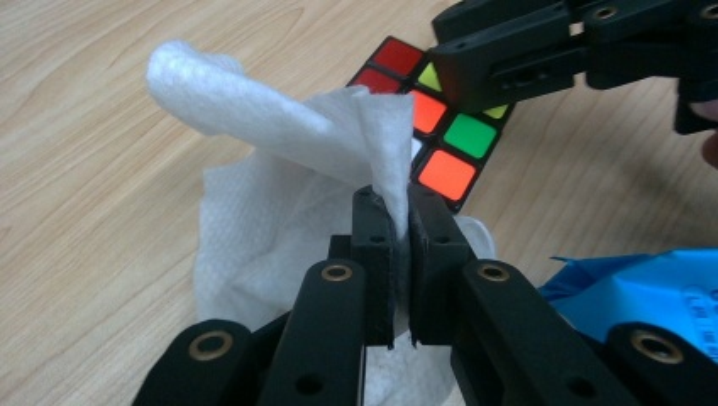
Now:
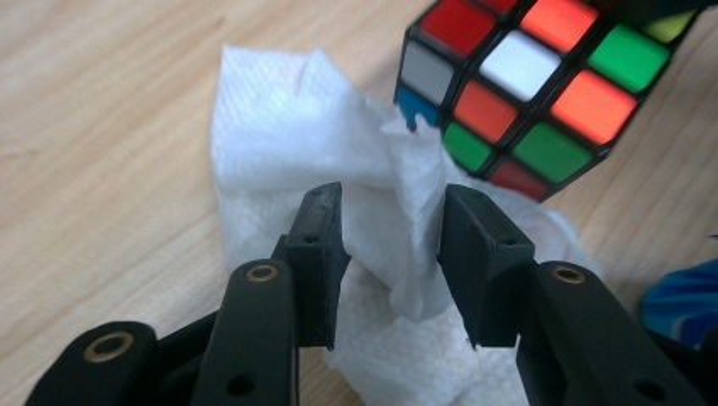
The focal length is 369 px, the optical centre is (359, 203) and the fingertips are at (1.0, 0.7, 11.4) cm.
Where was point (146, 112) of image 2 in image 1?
[111, 187]
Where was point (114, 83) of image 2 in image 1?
[81, 163]
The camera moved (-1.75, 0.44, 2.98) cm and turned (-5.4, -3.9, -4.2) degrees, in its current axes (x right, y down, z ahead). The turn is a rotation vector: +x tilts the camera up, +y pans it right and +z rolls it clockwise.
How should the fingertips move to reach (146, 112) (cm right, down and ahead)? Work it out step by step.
In image 1: (111, 187)
Lens distortion: small
Without the rotation = (111, 187) rotated by (5.4, 3.9, 4.2) degrees = (147, 137)
Parallax in y = 137 - 112 = 25 px
Pixels from centre = 137 - 203 = -66 px
Depth = (focal length × move down - pixels from centre × move ahead) / parallax = (369 × 0.44 - (-66) × 2.98) / 25 = (162.36 - (-196.68)) / 25 = 359.04 / 25 = 14.4 cm
Right of the camera = (x - centre x) × depth / focal length = (146 - 359) × 14.4 / 369 = -8.3 cm
Down from the camera = (y - centre y) × depth / focal length = (112 - 203) × 14.4 / 369 = -3.6 cm
From the fingertips = (right, down, depth) - fingertips = (-8.3, -3.6, 14.4) - (1.0, 0.7, 11.4) = (-9.3, -4.3, 3.0) cm
If I closed now, would that point be between the fingertips? no
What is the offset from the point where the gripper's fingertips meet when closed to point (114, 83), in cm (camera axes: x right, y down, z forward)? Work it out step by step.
In image 1: (81, 163)
Lens distortion: small
Without the rotation = (81, 163) rotated by (5.4, 3.9, 4.2) degrees = (119, 111)
Parallax in y = 111 - 83 = 28 px
Pixels from centre = 111 - 203 = -92 px
Depth = (focal length × move down - pixels from centre × move ahead) / parallax = (369 × 0.44 - (-92) × 2.98) / 28 = (162.36 - (-274.16)) / 28 = 436.52 / 28 = 15.6 cm
Right of the camera = (x - centre x) × depth / focal length = (114 - 359) × 15.6 / 369 = -10.4 cm
Down from the camera = (y - centre y) × depth / focal length = (83 - 203) × 15.6 / 369 = -5.1 cm
From the fingertips = (right, down, depth) - fingertips = (-10.4, -5.1, 15.6) - (1.0, 0.7, 11.4) = (-11.4, -5.8, 4.2) cm
If I closed now, would that point be between the fingertips? no
